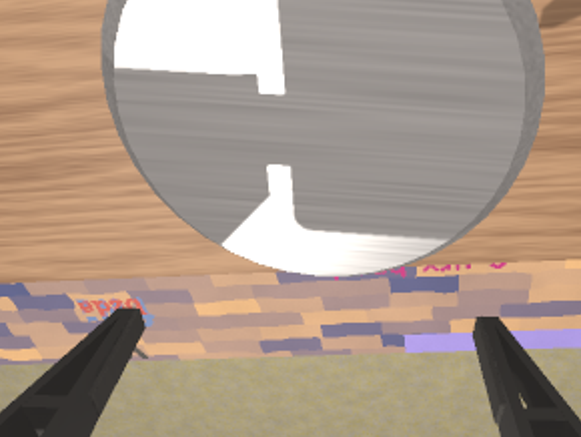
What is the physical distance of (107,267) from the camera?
268 mm

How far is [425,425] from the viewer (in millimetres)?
1845

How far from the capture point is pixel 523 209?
20.1cm

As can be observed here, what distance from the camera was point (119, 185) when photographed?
233 millimetres

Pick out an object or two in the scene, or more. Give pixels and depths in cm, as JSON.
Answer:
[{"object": "can", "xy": [323, 63], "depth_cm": 6.9}]

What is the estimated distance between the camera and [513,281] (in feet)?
0.74

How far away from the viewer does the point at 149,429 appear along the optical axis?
2152 millimetres

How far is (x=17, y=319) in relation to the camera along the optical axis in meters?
0.31

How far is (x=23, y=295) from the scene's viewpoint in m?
0.29
